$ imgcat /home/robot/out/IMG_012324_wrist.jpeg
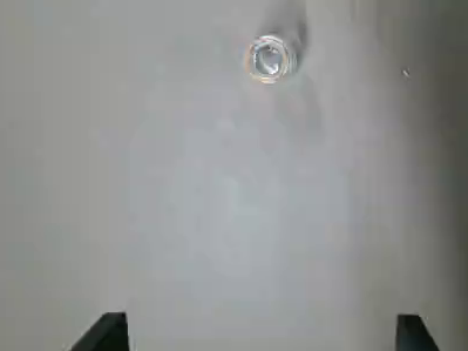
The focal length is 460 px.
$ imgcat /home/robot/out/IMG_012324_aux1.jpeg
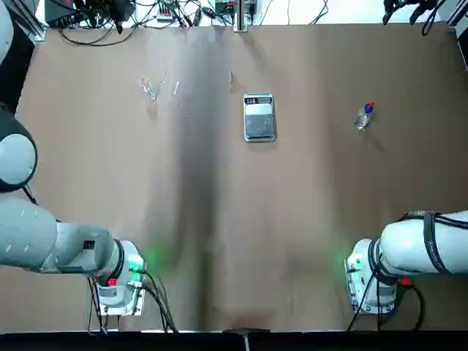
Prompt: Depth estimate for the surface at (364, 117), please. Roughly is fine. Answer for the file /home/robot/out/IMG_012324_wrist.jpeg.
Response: Looks like 0.54 metres.

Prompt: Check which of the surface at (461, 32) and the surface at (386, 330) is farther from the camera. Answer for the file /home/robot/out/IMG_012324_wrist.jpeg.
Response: The surface at (386, 330) is further.

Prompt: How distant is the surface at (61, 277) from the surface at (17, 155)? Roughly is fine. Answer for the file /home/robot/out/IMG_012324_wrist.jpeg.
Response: 0.18 metres

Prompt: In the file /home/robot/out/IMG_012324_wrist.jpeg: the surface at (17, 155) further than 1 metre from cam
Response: no

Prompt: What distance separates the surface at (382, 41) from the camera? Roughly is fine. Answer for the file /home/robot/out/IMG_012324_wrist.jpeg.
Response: Close to 0.51 metres.

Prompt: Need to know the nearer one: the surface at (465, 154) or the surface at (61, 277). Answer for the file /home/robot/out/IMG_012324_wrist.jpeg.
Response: Going with the surface at (465, 154).

